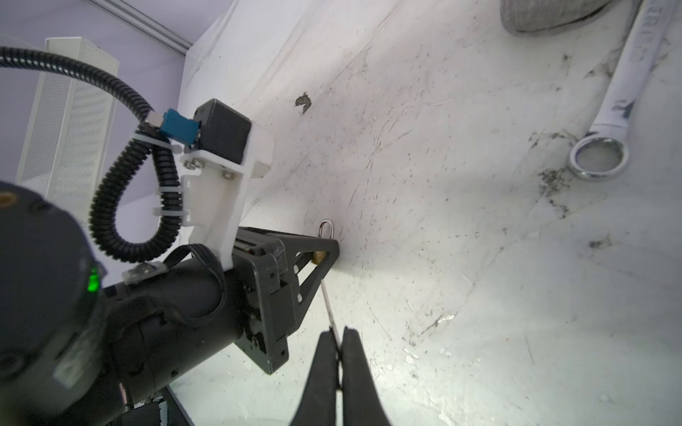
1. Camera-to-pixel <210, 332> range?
That's 0.130 m.
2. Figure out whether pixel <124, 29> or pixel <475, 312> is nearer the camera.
Pixel <475, 312> is nearer the lens.
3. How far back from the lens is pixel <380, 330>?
I'd say 0.191 m.
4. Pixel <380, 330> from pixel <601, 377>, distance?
Best guess: 0.121 m.
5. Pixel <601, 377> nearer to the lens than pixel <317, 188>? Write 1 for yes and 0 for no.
1
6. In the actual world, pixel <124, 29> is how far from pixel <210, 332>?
About 0.808 m, straight-line.
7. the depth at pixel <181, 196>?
Around 0.137 m.
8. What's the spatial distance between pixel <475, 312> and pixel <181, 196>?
Best guess: 0.191 m.
